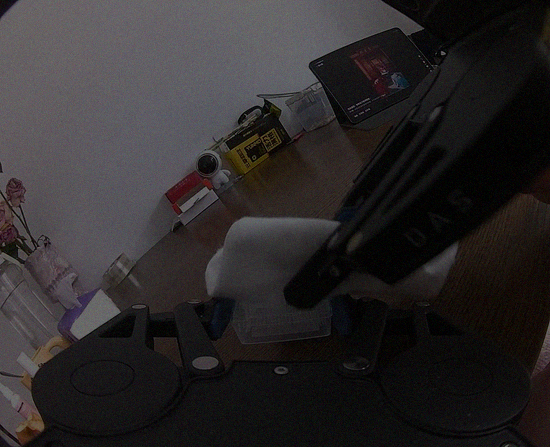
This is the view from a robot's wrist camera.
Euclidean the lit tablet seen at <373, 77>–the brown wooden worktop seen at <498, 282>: 518 mm.
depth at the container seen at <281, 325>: 122 mm.
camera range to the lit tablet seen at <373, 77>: 463 mm.
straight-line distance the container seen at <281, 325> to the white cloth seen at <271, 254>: 42 mm.
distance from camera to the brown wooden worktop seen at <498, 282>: 96 mm.
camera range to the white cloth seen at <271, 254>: 104 mm.
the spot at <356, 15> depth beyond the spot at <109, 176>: 284 mm.
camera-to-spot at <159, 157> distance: 641 mm.
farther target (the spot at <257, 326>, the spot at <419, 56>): The spot at <419, 56>.
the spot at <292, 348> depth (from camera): 141 mm.
